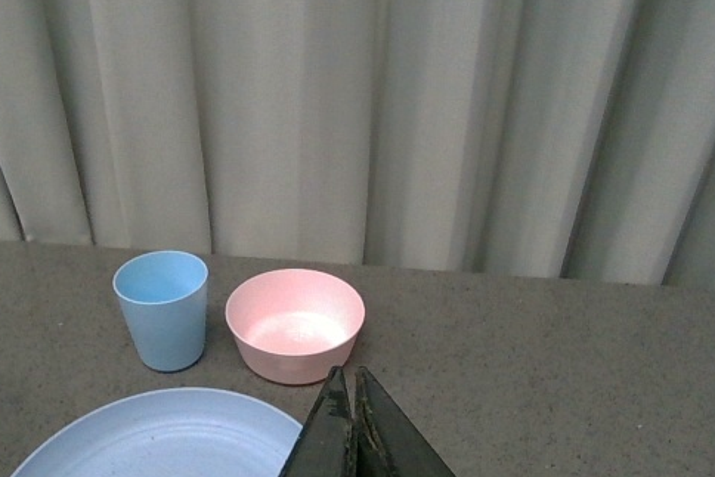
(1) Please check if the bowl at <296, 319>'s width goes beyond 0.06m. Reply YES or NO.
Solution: YES
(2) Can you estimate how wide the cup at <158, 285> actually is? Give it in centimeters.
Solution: Approximately 6.6cm.
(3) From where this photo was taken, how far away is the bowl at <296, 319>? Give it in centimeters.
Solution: Around 55.9cm.
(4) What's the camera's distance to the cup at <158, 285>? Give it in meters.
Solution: It's roughly 0.521m from the lens.
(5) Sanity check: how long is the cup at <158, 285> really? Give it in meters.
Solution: 0.103m end to end.
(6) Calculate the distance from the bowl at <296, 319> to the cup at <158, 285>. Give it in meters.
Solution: 0.133m or so.
